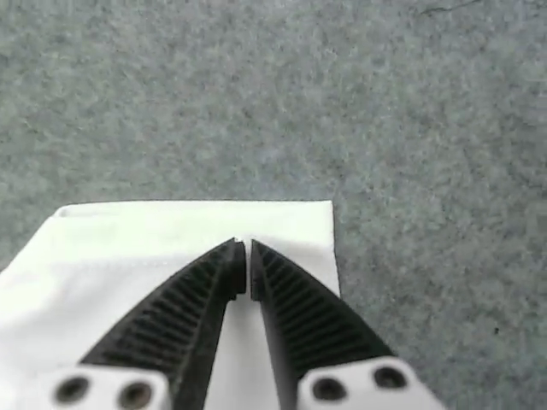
Of the surface at [289, 273] and the surface at [521, 212], the lower depth value goes to the surface at [289, 273].
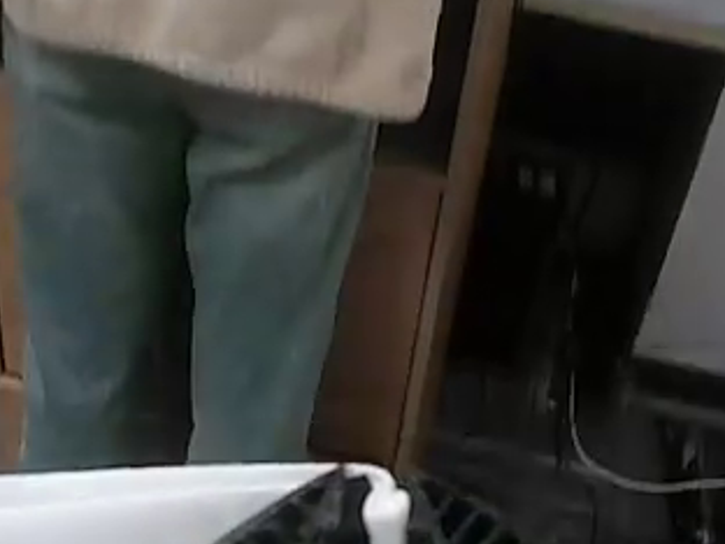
Of the surface at [284, 408] and the surface at [333, 22], the lower depth value goes to the surface at [333, 22].
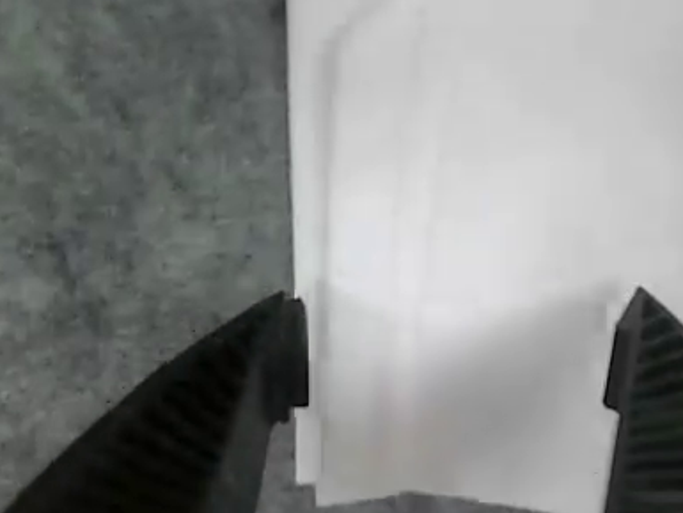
Of the surface at [149, 325] and the surface at [522, 148], the lower depth value goes to the surface at [522, 148].
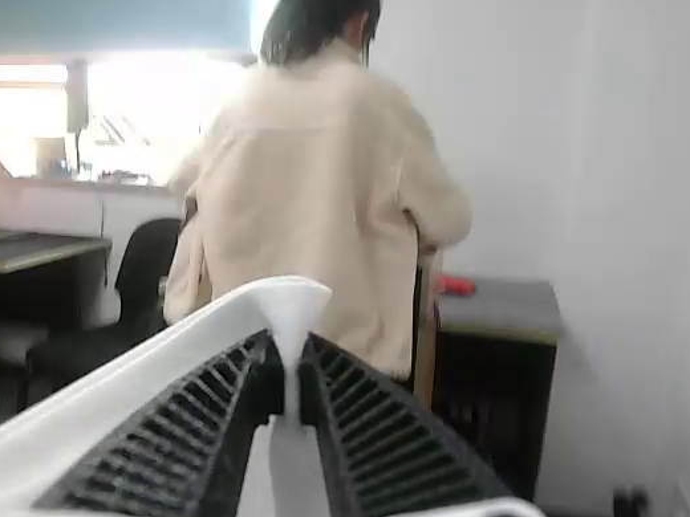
Of the surface at [612, 109] and the surface at [231, 218], the lower depth value goes to the surface at [231, 218].
